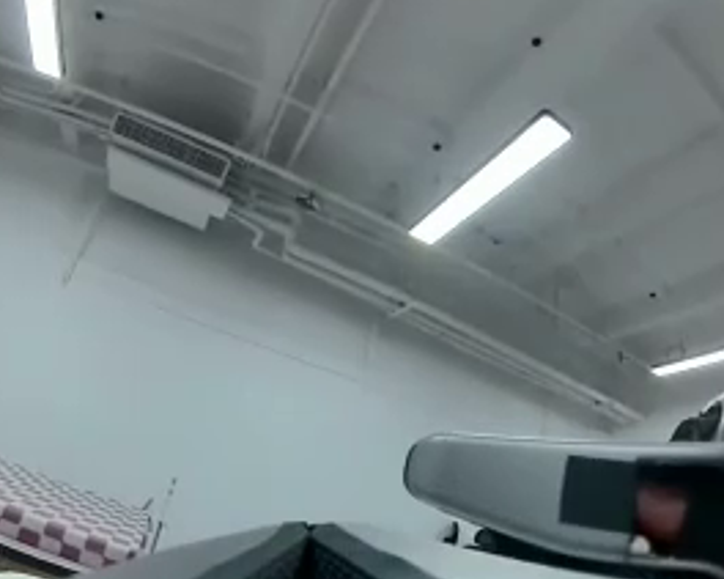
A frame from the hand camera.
How far away does the spot at pixel (349, 322) sit from the point where this was shot? (in metres) Leave out the unit. -> 3.71
How far away does the spot at pixel (292, 253) sit from the point where this was shot? (in metres) Leave out the unit. -> 3.16
How far away does the spot at pixel (83, 284) sit from the point where this was shot? (in metres) Leave out the unit. -> 2.73
How far away does the spot at pixel (154, 341) sit from the point where this was shot? (in metres) Leave out the unit. -> 2.86
How far away does the spot at pixel (228, 209) sit from the point where this was shot? (in metres) Leave out the unit. -> 2.97
How far away does the spot at pixel (393, 207) sit from the point where this was shot? (in metres) Leave out the unit. -> 3.79
How far does the spot at pixel (146, 522) lie from the point of view of this shot? (in metres) Leave out the unit. -> 1.53
dist the spot at pixel (154, 341) to the spot at pixel (146, 522)? (in metres) Leave out the unit. -> 1.60
